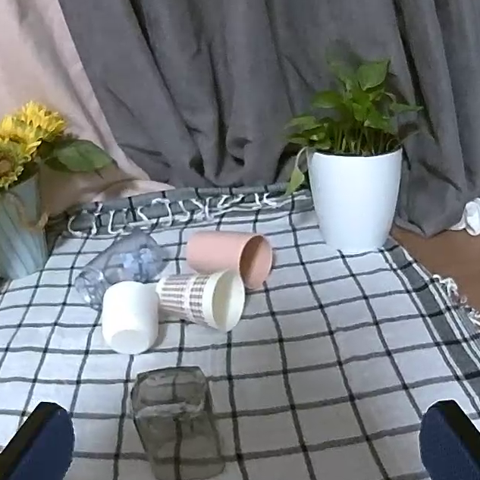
> To shift a zoomed-in viewing window from the pink cup seen at (231,258) over to the sunflower vase seen at (12,211), would the window move right or left?
left
> To set a cup at the far right of the pair in the image, next to which object should it go, the pink cup seen at (231,258) or the white cup seen at (129,315)?
the pink cup
> If the white plant pot seen at (352,205) were slid straight up to the top edge of the photo, would it still be in the left half?
no
> Sweeping your gaze up the frame from its lower edge, which would you notice first, the patterned paper cup seen at (203,297) or the sunflower vase seen at (12,211)?
the patterned paper cup
> On which side should I place a label so it stays clear of the checked cloth seen at (316,364), left or right?
left
